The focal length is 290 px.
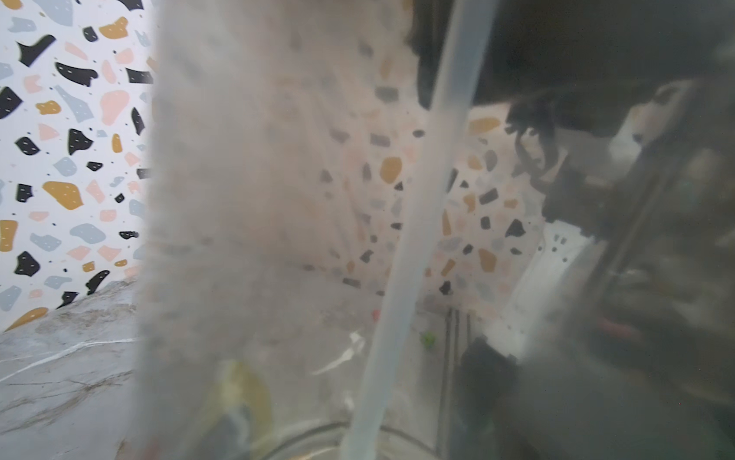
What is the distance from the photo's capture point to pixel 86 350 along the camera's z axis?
1.526ft

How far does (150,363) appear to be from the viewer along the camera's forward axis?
1.439 feet

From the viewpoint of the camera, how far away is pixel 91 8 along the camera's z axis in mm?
526

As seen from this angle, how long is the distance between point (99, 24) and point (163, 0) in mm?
164

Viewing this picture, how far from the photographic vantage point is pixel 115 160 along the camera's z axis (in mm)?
607

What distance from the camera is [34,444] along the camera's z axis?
0.34 meters

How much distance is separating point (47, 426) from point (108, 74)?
1.777 ft

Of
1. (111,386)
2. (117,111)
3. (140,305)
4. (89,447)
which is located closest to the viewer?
(89,447)

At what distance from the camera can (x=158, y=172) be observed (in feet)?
1.67

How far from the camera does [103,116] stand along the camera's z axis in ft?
1.88

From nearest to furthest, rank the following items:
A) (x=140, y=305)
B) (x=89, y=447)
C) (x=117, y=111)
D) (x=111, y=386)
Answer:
(x=89, y=447), (x=111, y=386), (x=140, y=305), (x=117, y=111)

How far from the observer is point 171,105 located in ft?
1.61

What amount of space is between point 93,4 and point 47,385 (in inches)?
22.45

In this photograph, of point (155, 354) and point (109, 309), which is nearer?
point (155, 354)

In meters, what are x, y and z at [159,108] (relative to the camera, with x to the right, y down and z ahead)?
(-0.338, -0.184, 0.498)

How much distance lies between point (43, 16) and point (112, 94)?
0.12m

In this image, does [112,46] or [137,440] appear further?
[112,46]

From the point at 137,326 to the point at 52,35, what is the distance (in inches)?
17.69

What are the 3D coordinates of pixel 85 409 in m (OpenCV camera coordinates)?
(-0.376, 0.225, 0.386)

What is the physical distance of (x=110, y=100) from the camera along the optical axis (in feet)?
1.90

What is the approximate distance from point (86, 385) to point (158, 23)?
51.8 cm

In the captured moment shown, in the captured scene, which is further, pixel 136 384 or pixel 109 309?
pixel 109 309

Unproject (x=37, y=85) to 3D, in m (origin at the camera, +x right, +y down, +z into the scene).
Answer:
(-0.513, -0.210, 0.483)
